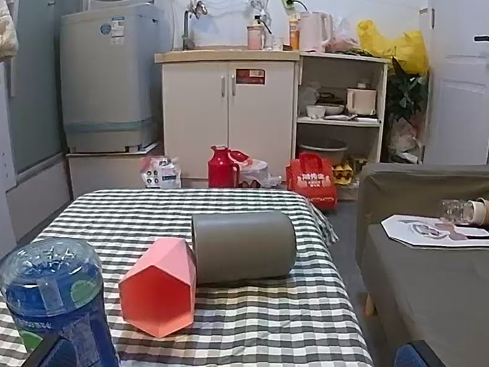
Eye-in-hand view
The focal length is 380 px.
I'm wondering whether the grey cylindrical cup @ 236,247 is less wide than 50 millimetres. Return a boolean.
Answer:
False
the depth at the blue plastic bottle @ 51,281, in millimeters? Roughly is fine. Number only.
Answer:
209
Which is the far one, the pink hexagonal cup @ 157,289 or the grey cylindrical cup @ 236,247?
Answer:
grey cylindrical cup
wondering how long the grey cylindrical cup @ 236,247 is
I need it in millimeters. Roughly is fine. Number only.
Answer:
103
